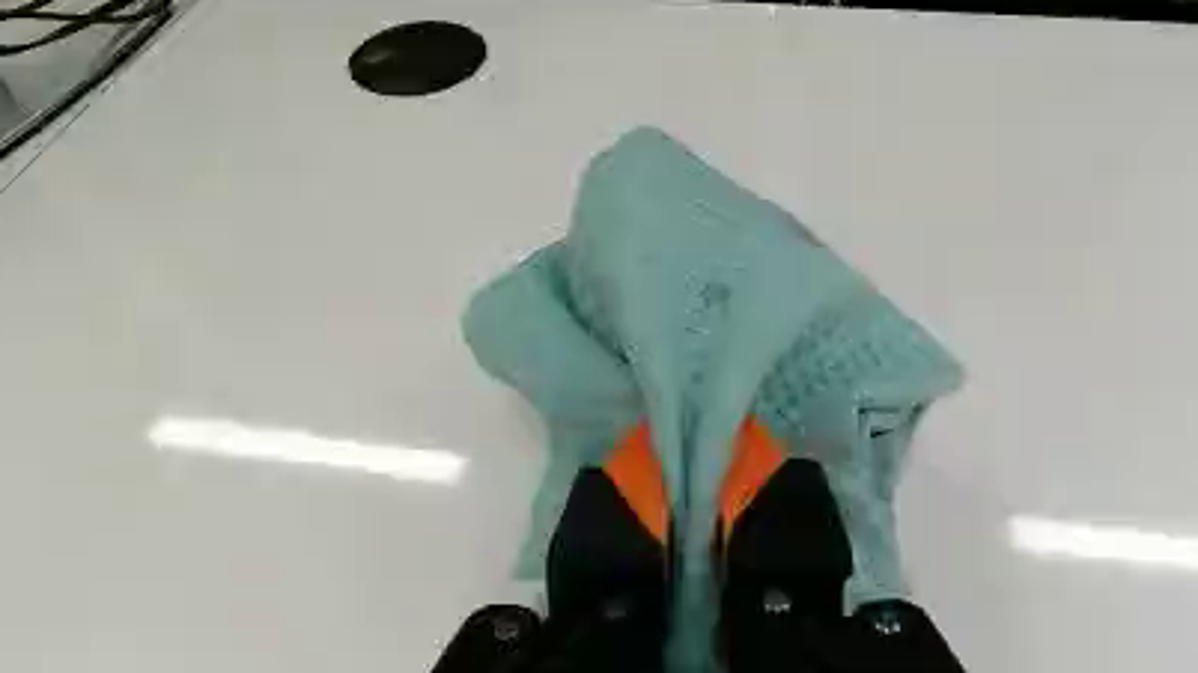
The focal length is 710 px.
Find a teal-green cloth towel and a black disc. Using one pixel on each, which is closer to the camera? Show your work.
Teal-green cloth towel: pixel (692, 311), depth ≈ 18.4 cm
Black disc: pixel (412, 58), depth ≈ 44.6 cm
Depths: 18.4 < 44.6
Closer to the camera: teal-green cloth towel
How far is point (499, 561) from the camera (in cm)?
24.8
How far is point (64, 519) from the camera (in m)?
0.254
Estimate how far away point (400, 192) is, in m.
0.370
